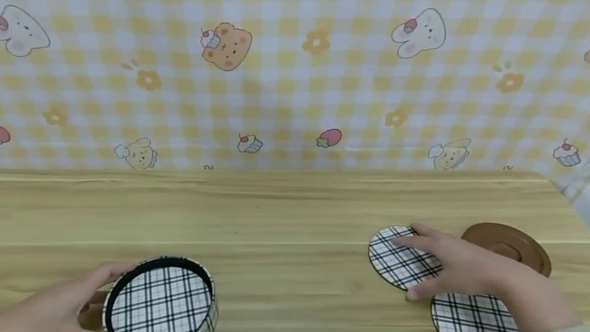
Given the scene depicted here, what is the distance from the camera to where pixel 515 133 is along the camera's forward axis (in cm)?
65.0

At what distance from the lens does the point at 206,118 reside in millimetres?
575

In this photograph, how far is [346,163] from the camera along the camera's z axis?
66.1 cm

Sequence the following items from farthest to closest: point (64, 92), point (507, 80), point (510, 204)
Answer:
point (510, 204) > point (507, 80) > point (64, 92)

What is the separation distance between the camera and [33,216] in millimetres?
531

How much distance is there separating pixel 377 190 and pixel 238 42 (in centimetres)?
33.1

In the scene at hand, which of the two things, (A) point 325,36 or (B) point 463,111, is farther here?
(B) point 463,111

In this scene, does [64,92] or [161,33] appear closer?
[161,33]

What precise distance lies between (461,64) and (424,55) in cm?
5.7

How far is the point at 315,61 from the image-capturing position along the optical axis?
53.3 centimetres

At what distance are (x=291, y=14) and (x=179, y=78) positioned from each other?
17.4 cm

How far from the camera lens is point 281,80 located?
54.5 centimetres

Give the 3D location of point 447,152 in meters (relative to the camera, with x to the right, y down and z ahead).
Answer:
(0.248, -0.025, 0.673)

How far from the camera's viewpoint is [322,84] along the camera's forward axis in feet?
1.828

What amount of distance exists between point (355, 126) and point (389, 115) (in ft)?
0.172

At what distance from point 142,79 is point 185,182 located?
191 mm

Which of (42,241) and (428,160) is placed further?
(428,160)

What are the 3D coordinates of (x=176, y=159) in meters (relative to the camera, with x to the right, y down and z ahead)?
(-0.193, -0.012, 0.624)

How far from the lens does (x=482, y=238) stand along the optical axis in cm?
57.9

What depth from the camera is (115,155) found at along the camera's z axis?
0.605 metres

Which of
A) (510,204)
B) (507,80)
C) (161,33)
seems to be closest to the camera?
(161,33)

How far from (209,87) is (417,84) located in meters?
0.296

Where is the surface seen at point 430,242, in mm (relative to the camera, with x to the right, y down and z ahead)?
(164, 103, 504)
